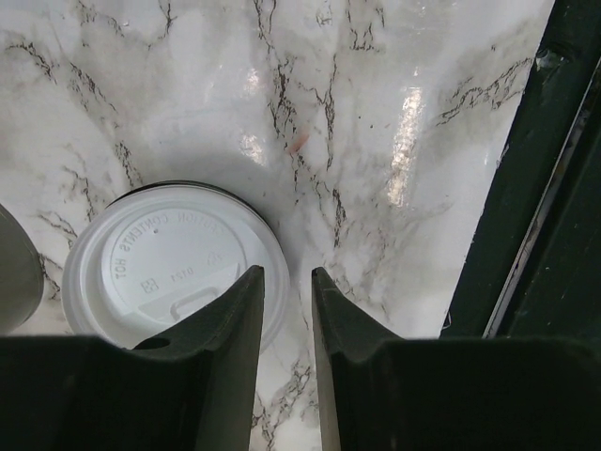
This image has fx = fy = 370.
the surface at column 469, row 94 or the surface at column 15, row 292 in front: The surface at column 469, row 94
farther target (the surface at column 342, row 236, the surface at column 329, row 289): The surface at column 342, row 236
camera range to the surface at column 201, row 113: 16 centimetres
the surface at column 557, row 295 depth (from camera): 20 centimetres
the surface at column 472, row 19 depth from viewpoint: 14 centimetres
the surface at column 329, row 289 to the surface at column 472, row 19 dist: 12 centimetres
